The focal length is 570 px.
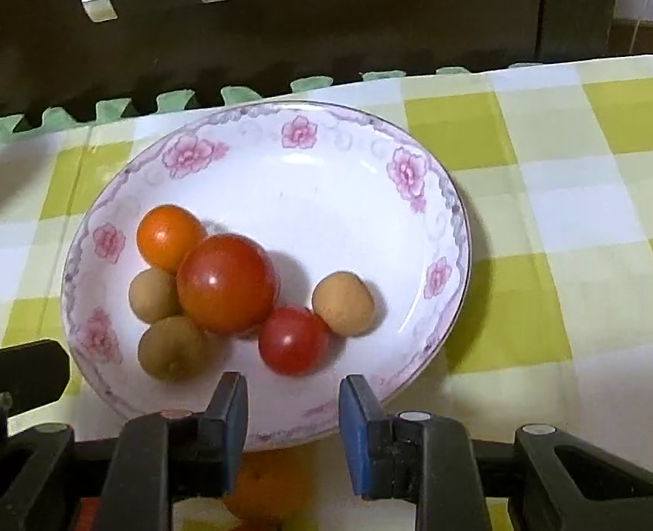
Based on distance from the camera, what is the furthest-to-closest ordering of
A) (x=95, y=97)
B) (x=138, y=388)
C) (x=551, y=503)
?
(x=95, y=97), (x=138, y=388), (x=551, y=503)

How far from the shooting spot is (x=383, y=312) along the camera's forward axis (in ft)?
0.815

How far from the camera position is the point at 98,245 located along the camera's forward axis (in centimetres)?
26.7

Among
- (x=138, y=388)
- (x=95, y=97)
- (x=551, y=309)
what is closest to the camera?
(x=138, y=388)

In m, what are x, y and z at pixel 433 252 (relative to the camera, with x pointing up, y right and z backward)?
(0.006, 0.047, -0.249)

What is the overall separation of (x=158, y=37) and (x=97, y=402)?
8.96 inches

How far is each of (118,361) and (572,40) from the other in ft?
1.053

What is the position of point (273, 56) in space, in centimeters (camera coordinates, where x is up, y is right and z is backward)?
(13.2, -3.3, -34.7)

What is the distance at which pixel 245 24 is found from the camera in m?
0.327

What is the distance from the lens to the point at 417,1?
31.1cm

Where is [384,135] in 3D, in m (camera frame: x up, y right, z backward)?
(0.064, 0.029, -0.278)

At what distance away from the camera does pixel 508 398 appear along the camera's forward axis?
227mm

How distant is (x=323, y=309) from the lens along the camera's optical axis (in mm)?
234

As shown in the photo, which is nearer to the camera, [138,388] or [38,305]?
[138,388]

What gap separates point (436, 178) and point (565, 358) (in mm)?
100

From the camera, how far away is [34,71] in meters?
0.351

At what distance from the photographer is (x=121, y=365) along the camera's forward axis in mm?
235

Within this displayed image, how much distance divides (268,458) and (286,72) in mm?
247

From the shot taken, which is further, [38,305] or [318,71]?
[318,71]

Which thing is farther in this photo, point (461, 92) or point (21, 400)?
point (461, 92)

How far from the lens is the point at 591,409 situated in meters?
0.218

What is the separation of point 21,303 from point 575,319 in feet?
0.929
